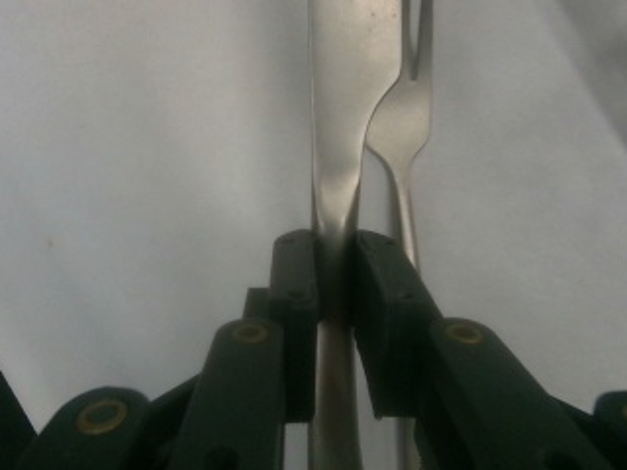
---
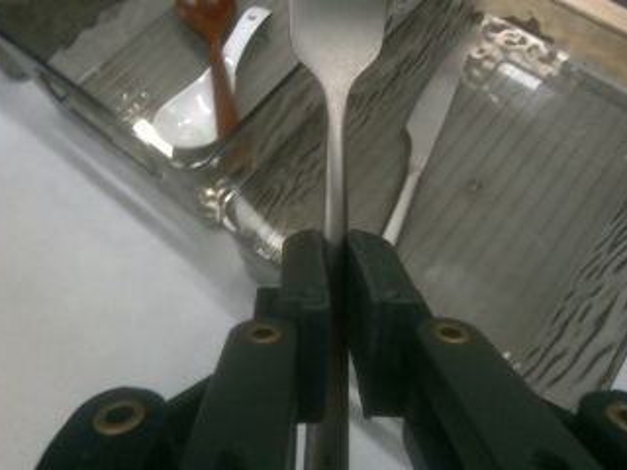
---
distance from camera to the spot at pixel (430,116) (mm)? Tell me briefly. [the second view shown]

The camera is 276 millimeters from the spot at pixel (430,116).

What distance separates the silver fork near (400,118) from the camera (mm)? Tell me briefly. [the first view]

I'd estimate 142 millimeters.

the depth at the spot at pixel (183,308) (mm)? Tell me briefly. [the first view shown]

142 millimeters from the camera.

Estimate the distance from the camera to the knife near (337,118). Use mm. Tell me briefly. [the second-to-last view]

I'd say 91 millimeters.

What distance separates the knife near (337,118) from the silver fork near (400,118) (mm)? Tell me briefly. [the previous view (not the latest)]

About 58 millimeters apart.

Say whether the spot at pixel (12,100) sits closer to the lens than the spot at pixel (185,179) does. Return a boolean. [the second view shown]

False

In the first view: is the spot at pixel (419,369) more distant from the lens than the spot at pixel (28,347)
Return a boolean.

False

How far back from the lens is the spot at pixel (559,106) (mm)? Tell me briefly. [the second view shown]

That's 288 millimeters.

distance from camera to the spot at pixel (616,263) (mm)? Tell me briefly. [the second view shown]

The depth is 211 millimeters.

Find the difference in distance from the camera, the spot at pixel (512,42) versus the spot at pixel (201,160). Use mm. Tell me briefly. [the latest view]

It's 129 millimeters farther away.

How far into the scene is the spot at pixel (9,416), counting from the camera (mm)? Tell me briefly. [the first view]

Somewhere near 142 millimeters.

